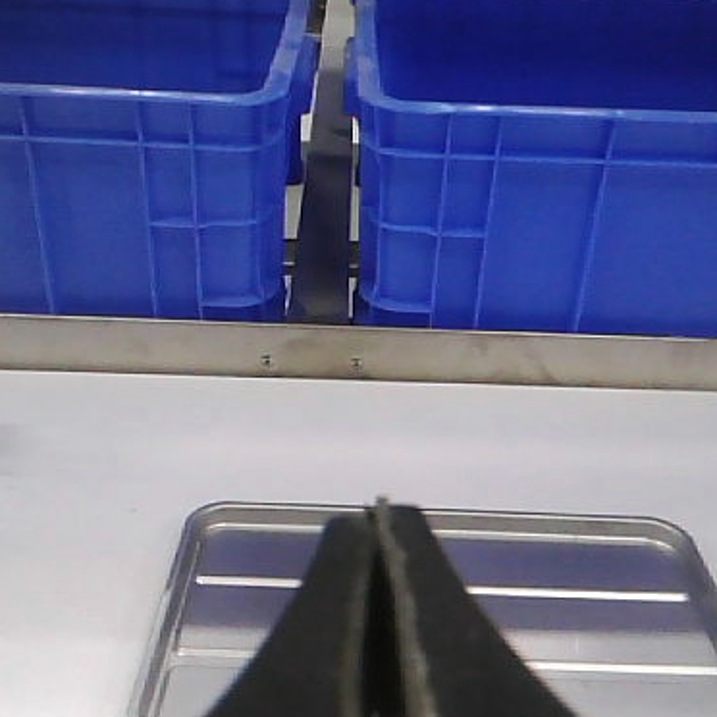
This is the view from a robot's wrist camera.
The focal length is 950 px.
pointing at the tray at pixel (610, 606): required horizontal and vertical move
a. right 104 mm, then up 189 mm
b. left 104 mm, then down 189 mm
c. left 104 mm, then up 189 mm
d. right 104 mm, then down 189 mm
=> d
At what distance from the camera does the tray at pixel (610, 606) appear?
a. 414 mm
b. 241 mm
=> a
